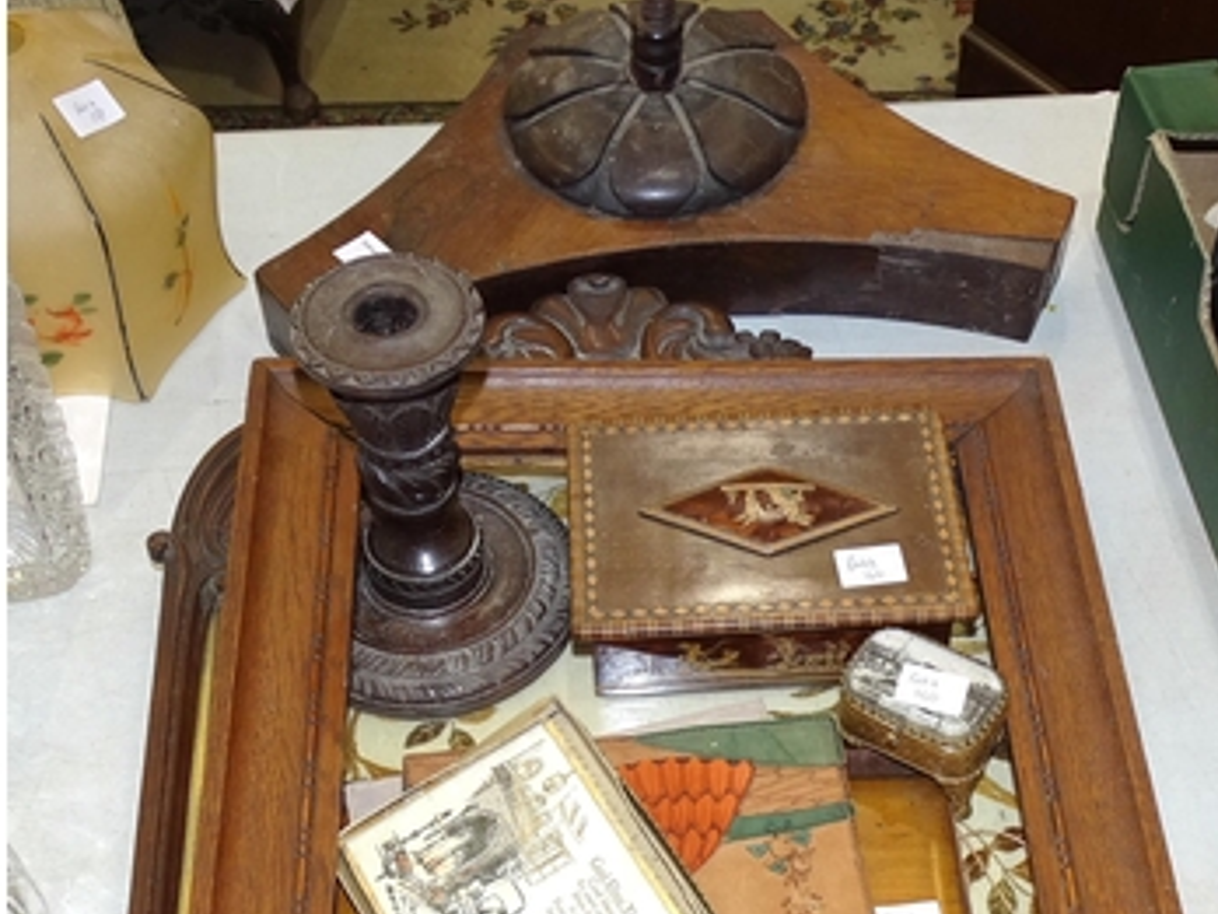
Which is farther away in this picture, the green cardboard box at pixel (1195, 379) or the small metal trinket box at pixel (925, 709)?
green cardboard box
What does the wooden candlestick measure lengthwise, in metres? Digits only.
0.22
